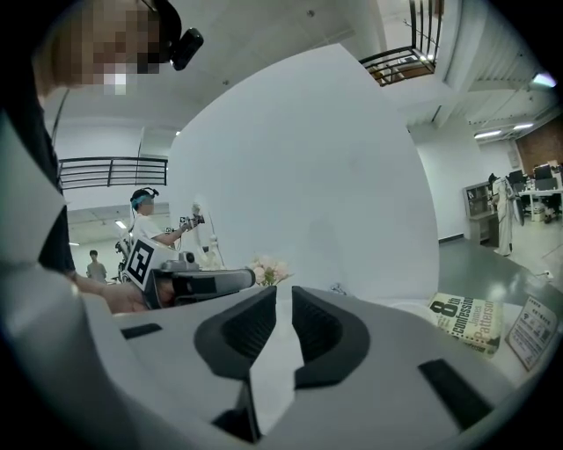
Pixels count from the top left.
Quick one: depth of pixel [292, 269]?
~68.9 centimetres.
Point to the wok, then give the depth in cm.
Not in view.
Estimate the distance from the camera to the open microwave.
Open microwave not found.
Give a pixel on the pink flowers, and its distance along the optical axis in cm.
[268, 268], 39.5 centimetres
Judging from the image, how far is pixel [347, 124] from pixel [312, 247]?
~57.3 centimetres.
